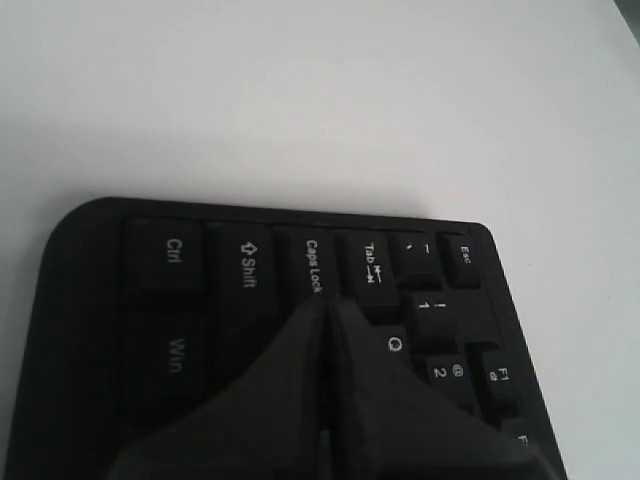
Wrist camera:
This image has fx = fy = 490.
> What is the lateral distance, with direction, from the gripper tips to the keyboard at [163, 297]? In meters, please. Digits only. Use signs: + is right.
-0.038
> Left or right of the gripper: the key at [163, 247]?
left
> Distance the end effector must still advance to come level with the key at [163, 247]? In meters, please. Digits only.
0.010
